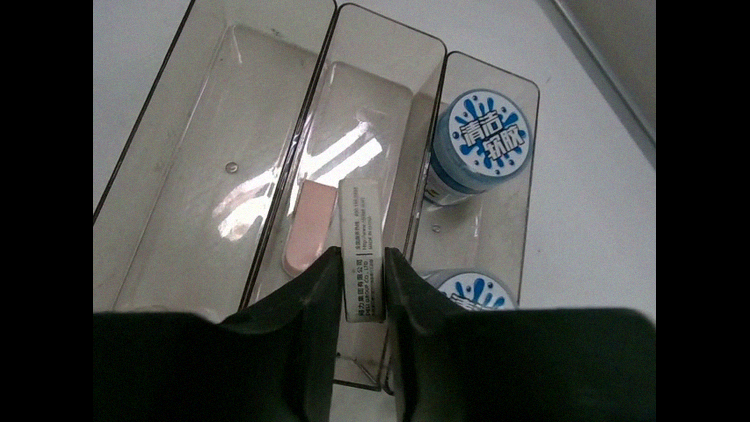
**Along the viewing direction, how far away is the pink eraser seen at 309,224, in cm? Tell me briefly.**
Roughly 21.0 centimetres.

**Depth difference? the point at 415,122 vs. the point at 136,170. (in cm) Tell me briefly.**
About 7.8 centimetres further away.

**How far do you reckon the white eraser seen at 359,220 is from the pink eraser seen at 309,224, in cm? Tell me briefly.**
8.0 centimetres or so.

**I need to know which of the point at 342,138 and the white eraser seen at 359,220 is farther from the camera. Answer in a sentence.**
The point at 342,138 lies farther out.

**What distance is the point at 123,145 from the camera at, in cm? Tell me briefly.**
Depth: 22.8 centimetres.

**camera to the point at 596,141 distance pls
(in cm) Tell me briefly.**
34.3 centimetres, roughly.

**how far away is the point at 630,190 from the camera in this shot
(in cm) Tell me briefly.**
34.2 centimetres.

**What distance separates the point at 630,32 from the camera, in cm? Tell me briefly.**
Approximately 37.6 centimetres.

